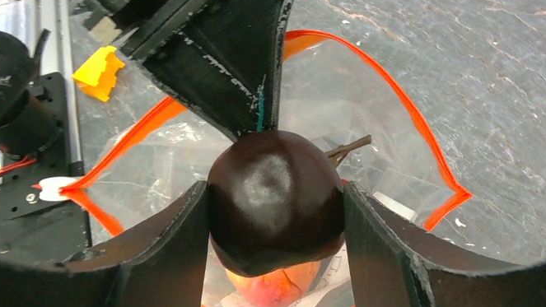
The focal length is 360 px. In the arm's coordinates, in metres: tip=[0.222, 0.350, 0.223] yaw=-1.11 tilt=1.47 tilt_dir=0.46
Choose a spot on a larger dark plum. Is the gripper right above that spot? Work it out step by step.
Larger dark plum: pixel (275, 187)
Spot straight below the gripper: (278, 187)
Gap right in the picture ≈ -0.001 m
Gap up in the picture ≈ -0.008 m
Picture right, in the arm's axes = (cos(yaw), sin(yaw)) = (cos(-1.11), sin(-1.11)) = (0.445, -0.896)
Picture up, in the arm's axes = (-sin(yaw), cos(yaw)) = (0.896, 0.445)
Move = gap right × picture right + gap up × picture up = -0.001 × (0.445, -0.896) + (-0.008) × (0.896, 0.445) = (-0.008, -0.003) m
Goal = tip + move = (0.222, 0.350) + (-0.008, -0.003) = (0.214, 0.347) m
Length of the move = √((-0.008)² + (-0.003)²) = 0.009 m
Lined up (within 0.02 m)? 0.009 < 0.02, so yes
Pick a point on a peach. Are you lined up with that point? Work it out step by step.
Peach: pixel (270, 290)
Spot straight below the gripper: (278, 187)
Gap right in the picture ≈ -0.007 m
Gap up in the picture ≈ -0.025 m
Picture right, in the arm's axes = (cos(yaw), sin(yaw)) = (cos(-1.11), sin(-1.11)) = (0.445, -0.896)
Picture up, in the arm's axes = (-sin(yaw), cos(yaw)) = (0.896, 0.445)
Move = gap right × picture right + gap up × picture up = -0.007 × (0.445, -0.896) + (-0.025) × (0.896, 0.445) = (-0.026, -0.005) m
Goal = tip + move = (0.222, 0.350) + (-0.026, -0.005) = (0.196, 0.345) m
Length of the move = √((-0.026)² + (-0.005)²) = 0.026 m
Lined up (within 0.02 m)? 0.026 ≥ 0.02, so no
